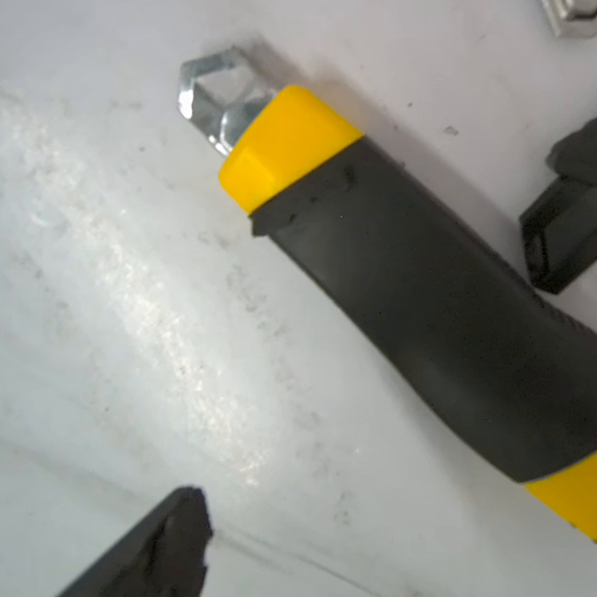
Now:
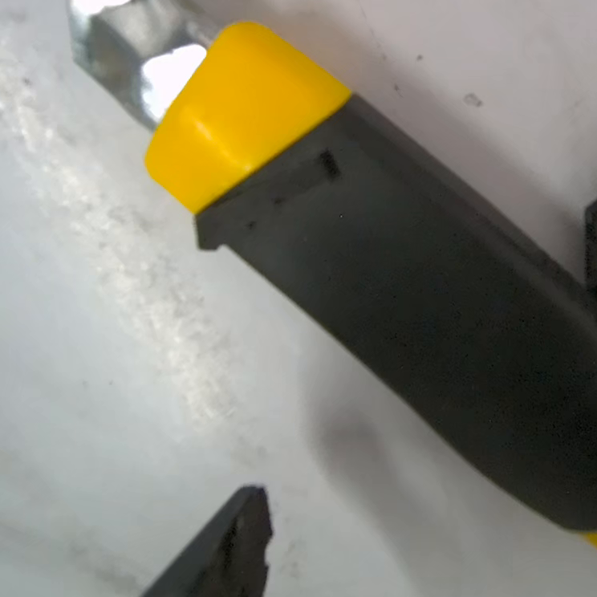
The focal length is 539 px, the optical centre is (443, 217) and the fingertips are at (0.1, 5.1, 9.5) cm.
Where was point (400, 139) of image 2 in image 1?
[396, 164]
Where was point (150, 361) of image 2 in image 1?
[230, 347]
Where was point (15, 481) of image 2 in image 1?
[131, 452]
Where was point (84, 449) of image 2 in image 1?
[183, 422]
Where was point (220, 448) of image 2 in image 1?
[284, 415]
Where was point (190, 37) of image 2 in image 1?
[257, 94]
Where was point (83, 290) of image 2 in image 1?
[181, 295]
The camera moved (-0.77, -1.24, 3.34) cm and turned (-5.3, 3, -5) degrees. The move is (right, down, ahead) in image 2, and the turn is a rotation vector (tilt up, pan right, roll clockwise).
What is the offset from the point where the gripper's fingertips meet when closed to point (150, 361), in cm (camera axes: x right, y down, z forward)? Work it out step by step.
Same point in image 1: (230, 347)
Lens distortion: small
With the camera's turn undone = (230, 347) rotated by (5.3, -3, 5) degrees = (192, 277)
Disparity in y = 277 - 361 = -84 px
Pixels from centre = 277 - 217 = 60 px
Depth = (focal length * move down - pixels from centre * move ahead) / disparity = (539 * (-1.24) - 60 * 3.34) / (-84) = (-668.36 - 200.4) / (-84) = -868.76 / (-84) = 10.3 cm
Right of the camera ~ -5.6 cm
Down from the camera ~ 2.6 cm
From the fingertips = (right, down, depth) - fingertips = (-5.6, 2.6, 10.3) - (0.1, 5.1, 9.5) = (-5.7, -2.5, 0.8) cm
Between the fingers? no
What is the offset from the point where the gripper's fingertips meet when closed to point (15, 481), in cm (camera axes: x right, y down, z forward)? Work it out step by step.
Same point in image 1: (131, 452)
Lens distortion: small
With the camera's turn undone = (131, 452) rotated by (5.3, -3, 5) degrees = (86, 373)
Disparity in y = 373 - 481 = -108 px
Pixels from centre = 373 - 217 = 156 px
Depth = (focal length * move down - pixels from centre * move ahead) / disparity = (539 * (-1.24) - 156 * 3.34) / (-108) = (-668.36 - 521.04) / (-108) = -1189.4 / (-108) = 11.0 cm
Right of the camera ~ -8.8 cm
Down from the camera ~ 5.0 cm
From the fingertips = (right, down, depth) - fingertips = (-8.8, 5.0, 11.0) - (0.1, 5.1, 9.5) = (-8.9, -0.1, 1.5) cm
Between the fingers? no
